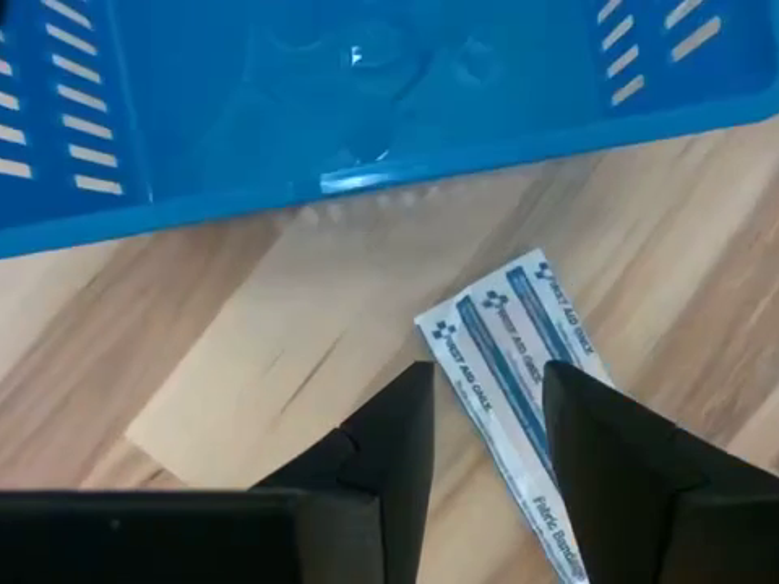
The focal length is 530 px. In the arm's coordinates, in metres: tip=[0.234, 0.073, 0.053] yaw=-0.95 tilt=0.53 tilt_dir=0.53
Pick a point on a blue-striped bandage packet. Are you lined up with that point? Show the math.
Blue-striped bandage packet: pixel (510, 331)
Going straight down, the gripper lands at: (476, 389)
Error right in the image ≈ 0.008 m
Error up in the image ≈ 0.015 m
Image right, in the arm's axes = (cos(yaw), sin(yaw)) = (cos(-0.95), sin(-0.95)) = (0.582, -0.813)
Image up, in the arm's axes = (-sin(yaw), cos(yaw)) = (0.813, 0.582)
Move = error right × image right + error up × image up = 0.008 × (0.582, -0.813) + 0.015 × (0.813, 0.582) = (0.017, 0.002) m
New position = tip + move = (0.234, 0.073) + (0.017, 0.002) = (0.251, 0.075) m
Length of the move = √(0.017² + 0.002²) = 0.017 m
Lined up (within 0.02 m)? 0.017 < 0.02, so yes
